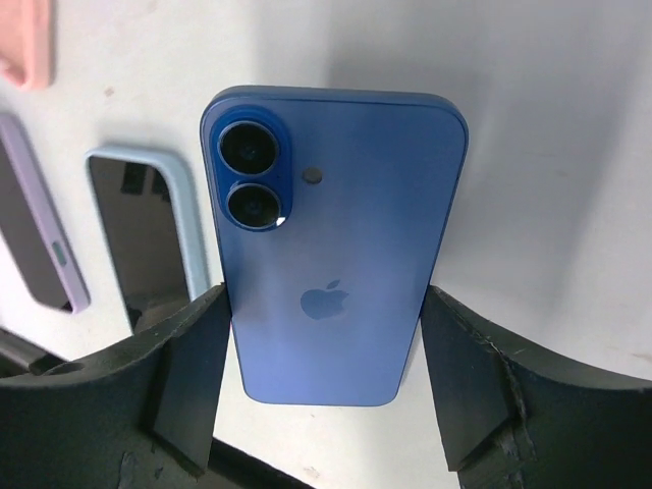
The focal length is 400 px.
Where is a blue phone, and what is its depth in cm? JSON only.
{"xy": [333, 182], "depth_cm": 11.4}
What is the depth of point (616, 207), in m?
0.122
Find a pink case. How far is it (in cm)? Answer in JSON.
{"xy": [23, 17], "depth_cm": 21.4}
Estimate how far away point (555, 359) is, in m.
0.080
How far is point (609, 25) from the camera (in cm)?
10.7
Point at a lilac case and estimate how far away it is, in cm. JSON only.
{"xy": [12, 137], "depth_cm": 26.0}
